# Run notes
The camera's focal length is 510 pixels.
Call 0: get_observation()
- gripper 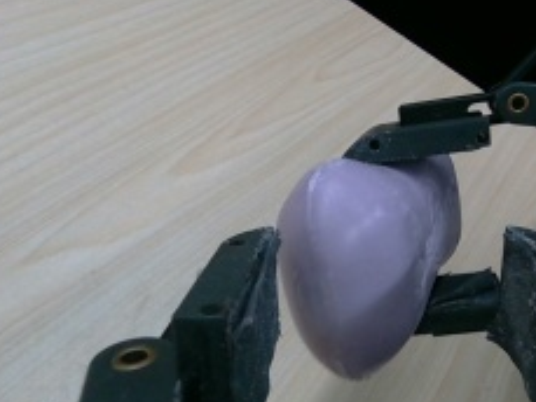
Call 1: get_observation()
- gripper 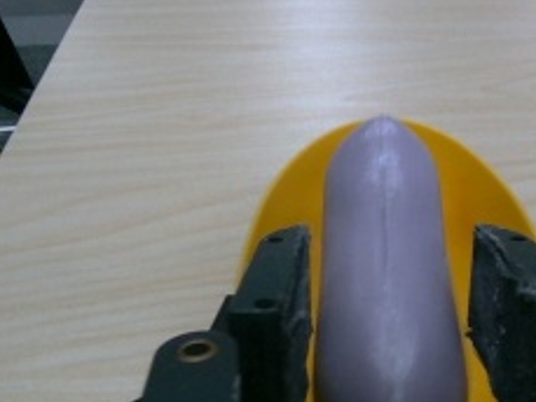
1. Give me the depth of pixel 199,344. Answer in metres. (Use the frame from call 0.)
Looks like 0.071 m.
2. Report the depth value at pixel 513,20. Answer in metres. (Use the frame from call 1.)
The depth is 0.307 m.
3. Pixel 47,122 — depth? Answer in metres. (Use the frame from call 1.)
Estimated at 0.277 m.
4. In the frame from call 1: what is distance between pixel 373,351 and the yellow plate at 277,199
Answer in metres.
Just about 0.087 m.
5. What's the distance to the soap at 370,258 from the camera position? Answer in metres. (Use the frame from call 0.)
Maybe 0.113 m.
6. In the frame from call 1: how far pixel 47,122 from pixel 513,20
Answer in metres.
It comes to 0.276 m.
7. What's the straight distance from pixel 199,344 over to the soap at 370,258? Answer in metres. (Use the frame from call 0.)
Approximately 0.054 m.
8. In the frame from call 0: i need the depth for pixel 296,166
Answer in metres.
0.325 m or so.
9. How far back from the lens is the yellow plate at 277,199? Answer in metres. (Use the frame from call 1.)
Looks like 0.157 m.
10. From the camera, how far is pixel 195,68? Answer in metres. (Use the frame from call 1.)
It's 0.298 m away.
